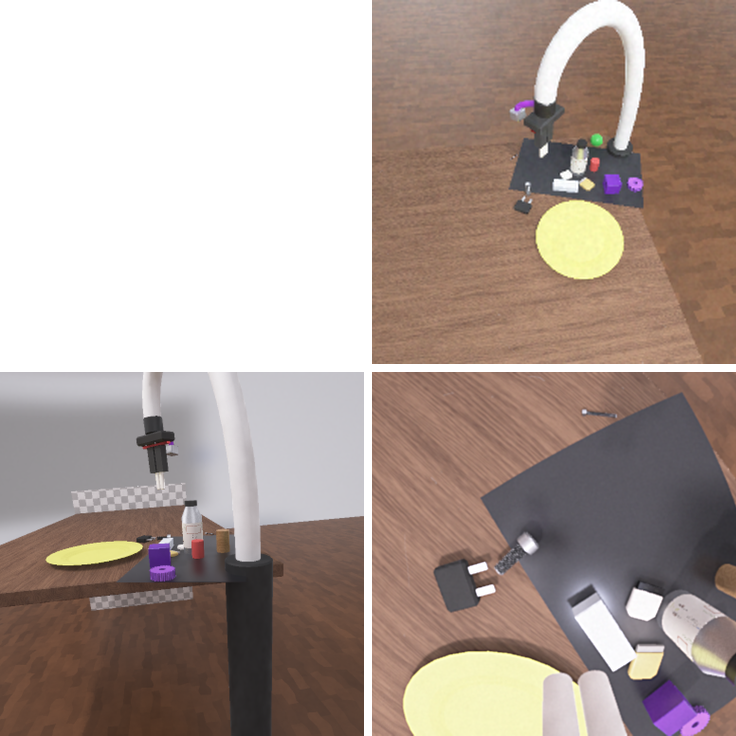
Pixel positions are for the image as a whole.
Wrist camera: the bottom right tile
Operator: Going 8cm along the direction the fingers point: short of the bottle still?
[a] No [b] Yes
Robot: a
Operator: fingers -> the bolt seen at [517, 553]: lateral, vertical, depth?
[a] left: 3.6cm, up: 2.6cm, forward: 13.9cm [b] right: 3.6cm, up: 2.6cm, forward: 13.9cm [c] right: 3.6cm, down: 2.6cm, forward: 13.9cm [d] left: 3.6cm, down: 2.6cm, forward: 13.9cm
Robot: a
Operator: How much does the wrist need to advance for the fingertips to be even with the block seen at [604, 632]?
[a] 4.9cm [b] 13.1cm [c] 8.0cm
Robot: b
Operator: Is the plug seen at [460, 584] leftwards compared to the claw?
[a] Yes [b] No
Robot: a
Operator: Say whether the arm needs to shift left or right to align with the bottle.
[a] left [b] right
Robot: b
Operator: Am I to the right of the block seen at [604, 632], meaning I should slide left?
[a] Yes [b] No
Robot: b
